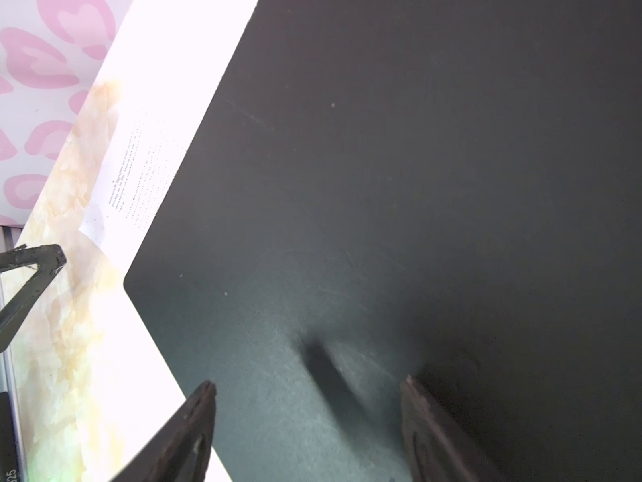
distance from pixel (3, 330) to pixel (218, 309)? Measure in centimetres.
15.9 cm
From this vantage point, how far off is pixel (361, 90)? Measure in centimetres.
11.6 cm
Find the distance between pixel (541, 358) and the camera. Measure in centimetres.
8.2 cm
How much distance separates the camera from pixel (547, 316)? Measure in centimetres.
8.2 cm
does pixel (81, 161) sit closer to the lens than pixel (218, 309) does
nope
